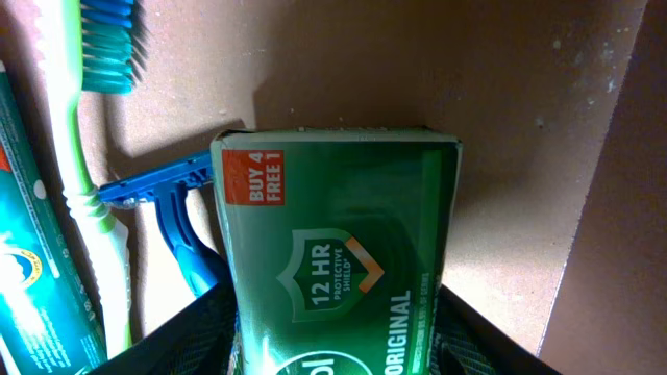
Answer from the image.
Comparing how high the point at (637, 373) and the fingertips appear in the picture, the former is lower.
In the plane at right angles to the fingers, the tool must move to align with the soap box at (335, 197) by 1 millimeter to the right and 41 millimeters up.
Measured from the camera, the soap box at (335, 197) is 68 millimeters away.
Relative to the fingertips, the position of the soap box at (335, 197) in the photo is higher.
